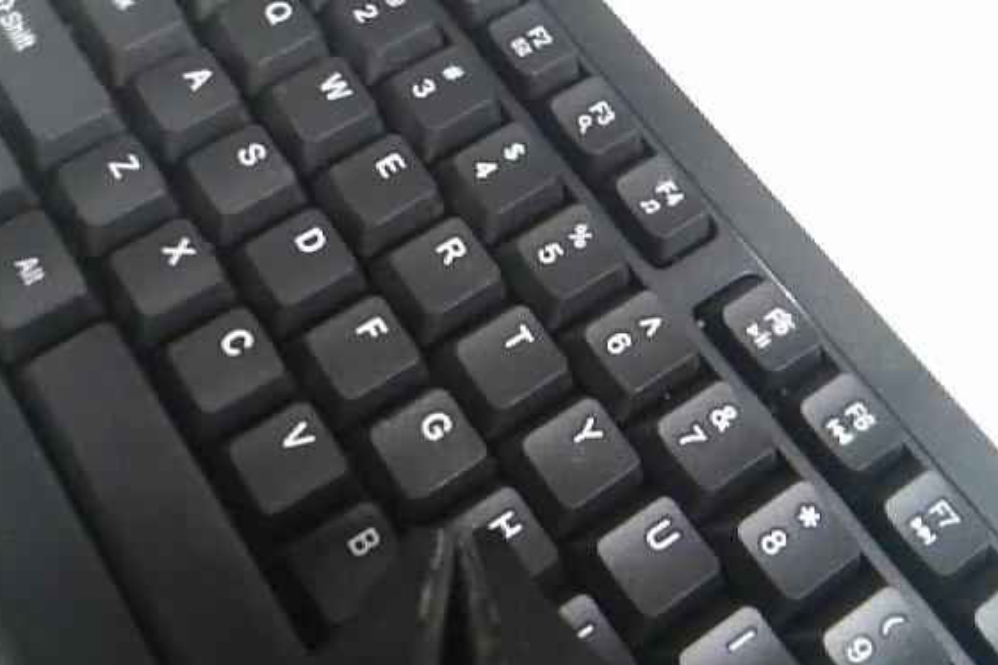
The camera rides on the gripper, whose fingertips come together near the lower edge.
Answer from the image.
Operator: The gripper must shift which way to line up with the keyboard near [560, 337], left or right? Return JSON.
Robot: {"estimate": "right"}
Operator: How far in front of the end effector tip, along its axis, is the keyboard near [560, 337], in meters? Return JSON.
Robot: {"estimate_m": 0.037}
